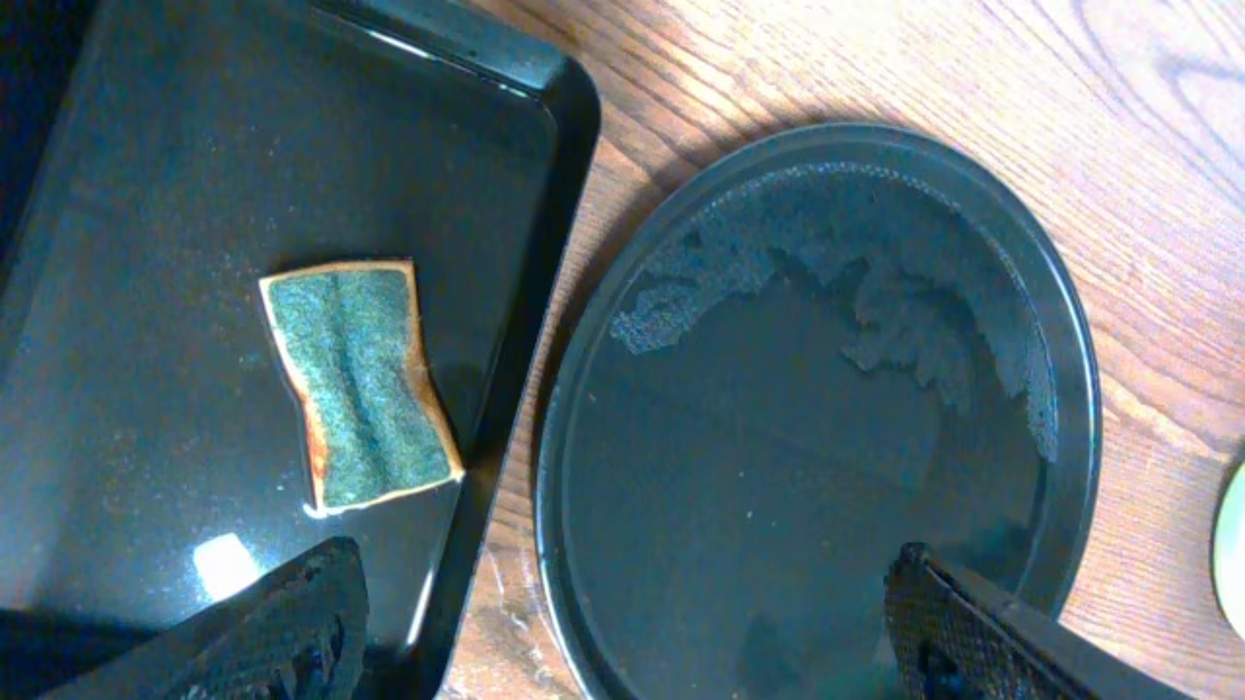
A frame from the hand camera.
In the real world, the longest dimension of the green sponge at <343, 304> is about 3.7 inches.
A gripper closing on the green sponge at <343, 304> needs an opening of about 1.9 inches.
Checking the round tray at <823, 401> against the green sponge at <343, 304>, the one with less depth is the green sponge.
